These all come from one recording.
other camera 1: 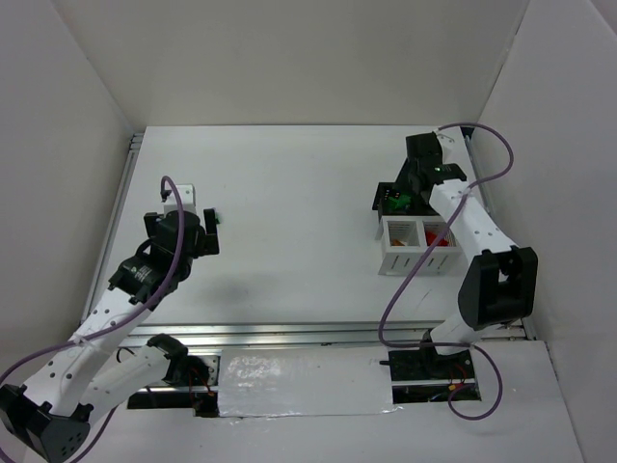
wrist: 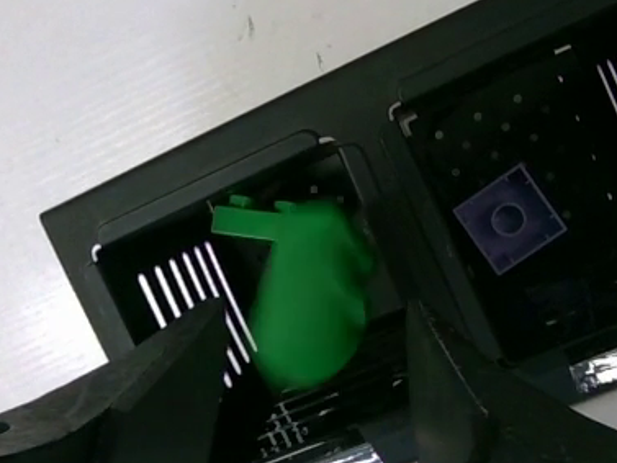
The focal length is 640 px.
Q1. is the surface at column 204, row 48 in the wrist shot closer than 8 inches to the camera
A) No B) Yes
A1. A

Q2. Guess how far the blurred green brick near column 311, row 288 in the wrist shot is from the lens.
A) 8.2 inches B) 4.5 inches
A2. A

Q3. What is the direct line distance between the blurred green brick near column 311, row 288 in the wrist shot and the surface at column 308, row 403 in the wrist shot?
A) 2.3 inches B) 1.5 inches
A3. B

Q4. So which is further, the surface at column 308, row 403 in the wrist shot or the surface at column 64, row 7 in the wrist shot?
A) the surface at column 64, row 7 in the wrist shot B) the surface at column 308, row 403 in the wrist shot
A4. A

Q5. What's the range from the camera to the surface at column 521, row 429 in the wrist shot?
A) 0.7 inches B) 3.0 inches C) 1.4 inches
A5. B

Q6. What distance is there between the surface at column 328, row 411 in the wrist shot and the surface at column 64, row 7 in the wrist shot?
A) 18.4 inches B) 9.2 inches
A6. B

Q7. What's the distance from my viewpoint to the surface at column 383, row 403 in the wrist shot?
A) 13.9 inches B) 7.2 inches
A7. B

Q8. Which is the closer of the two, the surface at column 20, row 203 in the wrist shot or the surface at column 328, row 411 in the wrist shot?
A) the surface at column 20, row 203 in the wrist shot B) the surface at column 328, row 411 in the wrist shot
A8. B

